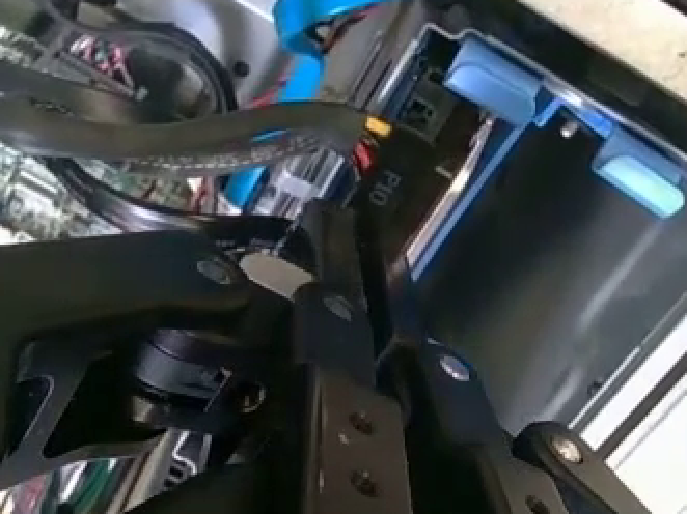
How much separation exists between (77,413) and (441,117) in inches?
3.48

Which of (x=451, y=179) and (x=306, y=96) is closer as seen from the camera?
(x=451, y=179)

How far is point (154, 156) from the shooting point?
156 millimetres

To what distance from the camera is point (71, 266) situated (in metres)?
0.097

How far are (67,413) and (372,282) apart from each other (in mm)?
64

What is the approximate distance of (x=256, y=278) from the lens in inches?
4.85

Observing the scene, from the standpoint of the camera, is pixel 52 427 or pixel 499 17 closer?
pixel 52 427

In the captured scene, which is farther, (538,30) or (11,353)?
(538,30)

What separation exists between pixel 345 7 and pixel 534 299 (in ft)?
0.361

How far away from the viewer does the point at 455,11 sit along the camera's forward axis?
147 millimetres

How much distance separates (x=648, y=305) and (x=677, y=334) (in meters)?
0.015

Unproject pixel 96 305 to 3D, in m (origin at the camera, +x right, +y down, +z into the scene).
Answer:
(-0.028, 0.006, 0.093)

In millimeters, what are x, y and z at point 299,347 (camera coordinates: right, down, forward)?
(-6, 12, 105)

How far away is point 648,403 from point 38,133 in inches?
5.00

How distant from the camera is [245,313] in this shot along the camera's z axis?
0.113 meters

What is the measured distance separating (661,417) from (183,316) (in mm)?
301

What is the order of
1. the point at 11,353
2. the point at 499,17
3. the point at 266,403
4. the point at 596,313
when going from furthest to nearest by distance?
the point at 596,313 > the point at 499,17 > the point at 266,403 > the point at 11,353

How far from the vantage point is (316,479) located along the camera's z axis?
81mm

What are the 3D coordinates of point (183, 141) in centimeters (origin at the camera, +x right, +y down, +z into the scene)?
(-3.0, -2.2, 15.6)

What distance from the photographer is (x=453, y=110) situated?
0.511 ft

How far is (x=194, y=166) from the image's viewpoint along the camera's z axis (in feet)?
0.527

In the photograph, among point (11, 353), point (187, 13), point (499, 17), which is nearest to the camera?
point (11, 353)

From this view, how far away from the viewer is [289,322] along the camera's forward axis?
11.3cm
